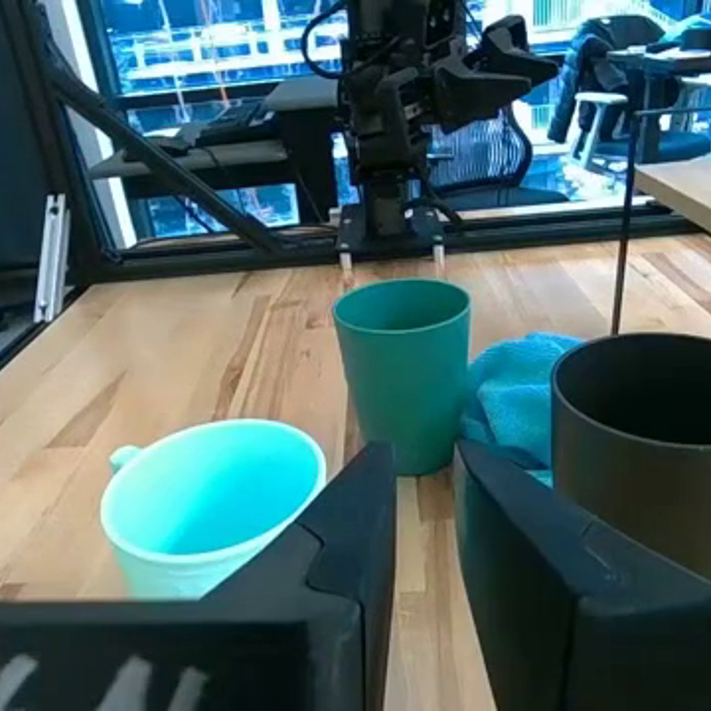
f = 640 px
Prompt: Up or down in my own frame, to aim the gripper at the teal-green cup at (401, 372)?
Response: down

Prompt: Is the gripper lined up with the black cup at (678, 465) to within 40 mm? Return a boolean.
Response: false

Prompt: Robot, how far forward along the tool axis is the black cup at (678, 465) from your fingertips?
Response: about 60 mm

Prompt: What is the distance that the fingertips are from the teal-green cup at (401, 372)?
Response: about 232 mm

